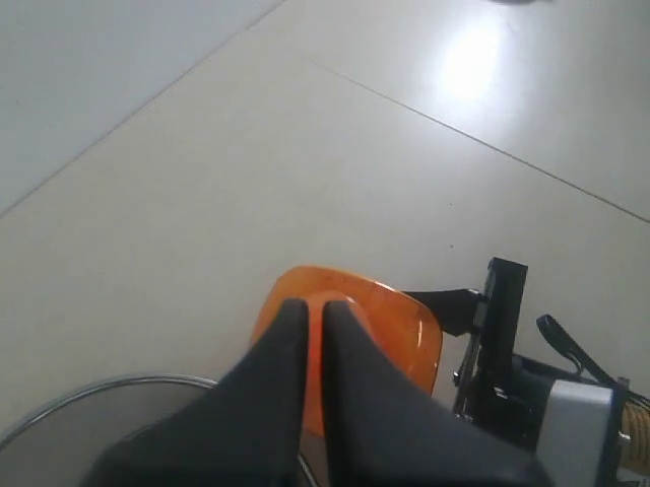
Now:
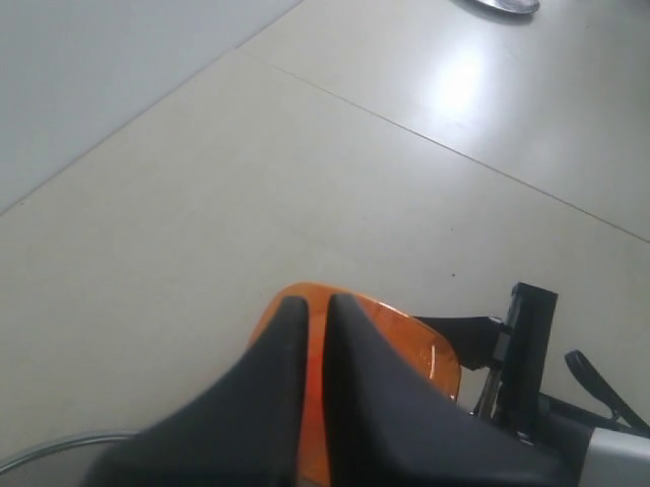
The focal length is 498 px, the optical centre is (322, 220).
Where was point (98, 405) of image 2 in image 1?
[137, 354]
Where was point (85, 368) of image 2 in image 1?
[125, 324]
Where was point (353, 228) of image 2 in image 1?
[359, 204]
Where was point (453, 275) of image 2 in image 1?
[449, 247]
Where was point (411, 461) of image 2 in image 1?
on the gripper
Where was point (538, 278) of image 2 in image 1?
[528, 251]
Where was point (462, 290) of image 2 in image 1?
[457, 261]
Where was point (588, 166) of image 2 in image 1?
[584, 146]
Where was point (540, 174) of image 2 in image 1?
[537, 152]
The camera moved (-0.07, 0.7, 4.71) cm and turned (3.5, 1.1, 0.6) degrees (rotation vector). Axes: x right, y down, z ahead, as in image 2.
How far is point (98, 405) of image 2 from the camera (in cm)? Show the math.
Match in image 1: (137, 354)
Lens distortion: small
With the camera's turn undone = (137, 354) rotated by (-3.5, -1.1, -0.6) degrees = (124, 390)
Disparity in x = 124 − 98 = 26 px
Pixels from centre = 124 − 322 = -198 px
Depth = (focal length × move right − pixels from centre × move ahead) ÷ disparity = (498 × (-0.07) − (-198) × 4.71) ÷ 26 = (-34.86 − (-932.58)) ÷ 26 = 897.72 ÷ 26 = 34.5 cm
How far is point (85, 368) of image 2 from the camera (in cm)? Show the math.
Match in image 1: (125, 324)
Lens distortion: small
With the camera's turn undone = (125, 324) rotated by (-3.5, -1.1, -0.6) degrees = (112, 359)
Disparity in x = 112 − 85 = 27 px
Pixels from centre = 112 − 322 = -210 px
Depth = (focal length × move right − pixels from centre × move ahead) ÷ disparity = (498 × (-0.07) − (-210) × 4.71) ÷ 27 = (-34.86 − (-989.1)) ÷ 27 = 954.24 ÷ 27 = 35.3 cm
